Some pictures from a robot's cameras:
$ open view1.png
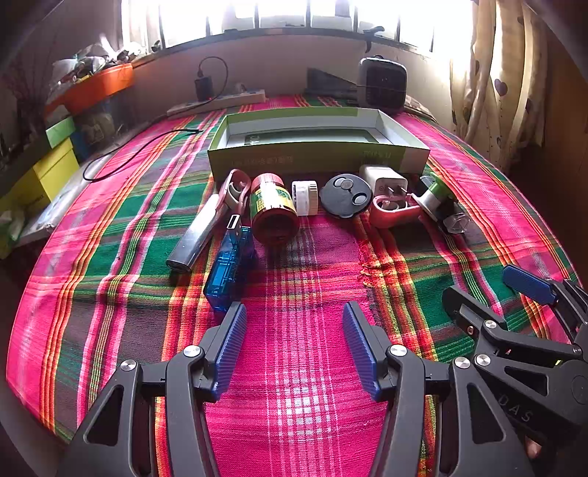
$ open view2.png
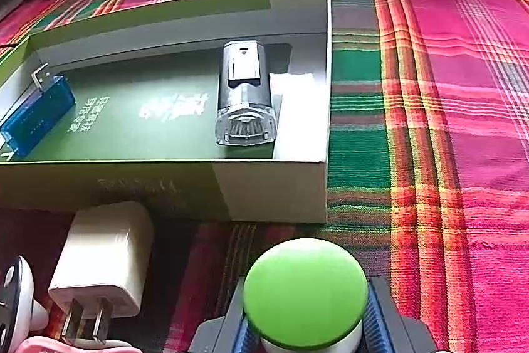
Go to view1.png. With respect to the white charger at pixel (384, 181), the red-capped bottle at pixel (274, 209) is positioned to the left in the frame.
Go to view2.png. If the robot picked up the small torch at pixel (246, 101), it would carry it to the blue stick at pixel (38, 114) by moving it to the left in the frame.
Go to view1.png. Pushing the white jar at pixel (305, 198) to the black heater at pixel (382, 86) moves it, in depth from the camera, farther
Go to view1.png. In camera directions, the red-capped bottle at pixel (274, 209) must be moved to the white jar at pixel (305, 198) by 2.1 centimeters right, 1.3 centimeters up and 2.4 centimeters forward.
